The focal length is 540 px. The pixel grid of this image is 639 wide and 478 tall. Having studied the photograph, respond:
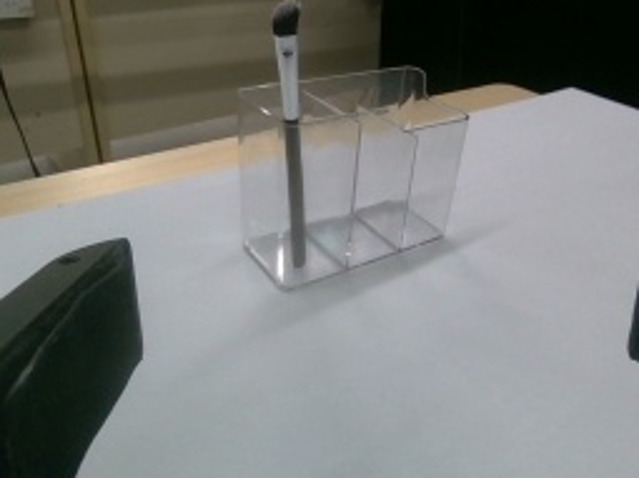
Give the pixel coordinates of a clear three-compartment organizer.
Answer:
(387, 161)

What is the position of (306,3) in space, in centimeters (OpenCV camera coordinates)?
(-3.8, -71.3, 161.9)

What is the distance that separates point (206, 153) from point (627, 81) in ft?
3.189

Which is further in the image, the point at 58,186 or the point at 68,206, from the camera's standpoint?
the point at 58,186

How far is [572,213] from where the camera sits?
15.79 inches

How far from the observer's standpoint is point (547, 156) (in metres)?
0.487

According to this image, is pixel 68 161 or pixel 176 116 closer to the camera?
pixel 68 161

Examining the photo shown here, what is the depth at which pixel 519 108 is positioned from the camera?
593 mm

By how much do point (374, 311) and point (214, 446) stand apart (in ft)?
0.374

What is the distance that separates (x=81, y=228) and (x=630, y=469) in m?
0.326

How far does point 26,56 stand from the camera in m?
1.230

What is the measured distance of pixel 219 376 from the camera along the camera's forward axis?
25.4cm

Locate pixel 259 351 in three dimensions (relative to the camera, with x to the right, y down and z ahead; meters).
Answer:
(-0.029, 0.055, 0.268)

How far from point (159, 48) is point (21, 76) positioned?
1.122ft

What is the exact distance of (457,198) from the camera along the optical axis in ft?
1.353

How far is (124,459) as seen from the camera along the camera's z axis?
0.708ft

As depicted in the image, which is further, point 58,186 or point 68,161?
point 68,161

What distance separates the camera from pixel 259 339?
0.275 m
